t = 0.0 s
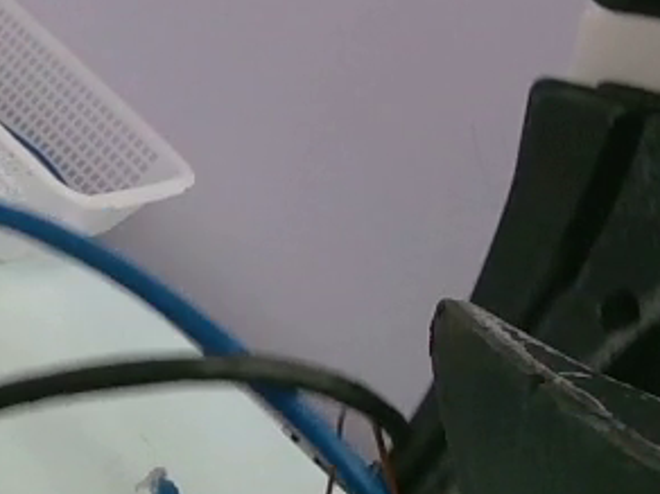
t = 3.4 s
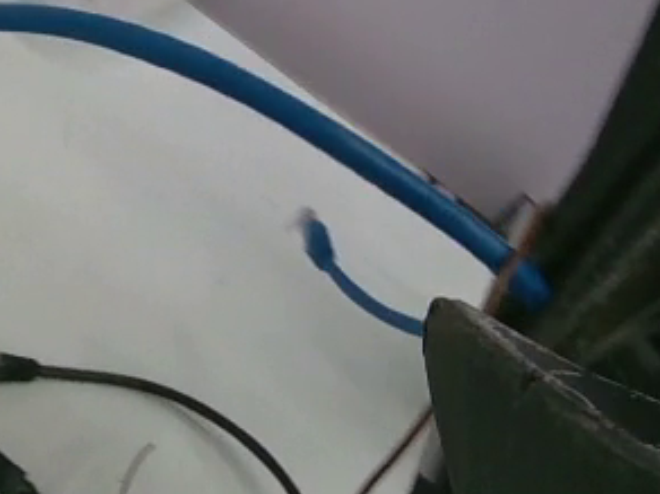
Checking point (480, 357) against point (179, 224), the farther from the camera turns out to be point (179, 224).
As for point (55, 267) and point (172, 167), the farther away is point (172, 167).
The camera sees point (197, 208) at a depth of 0.593 meters.
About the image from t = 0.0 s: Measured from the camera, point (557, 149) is 0.221 meters away.
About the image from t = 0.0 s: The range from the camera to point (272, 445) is 0.782 meters.
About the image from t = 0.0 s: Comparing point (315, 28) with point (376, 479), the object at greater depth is point (315, 28).
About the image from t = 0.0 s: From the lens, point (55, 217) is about 0.645 meters away.
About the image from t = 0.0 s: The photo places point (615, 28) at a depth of 0.224 meters.
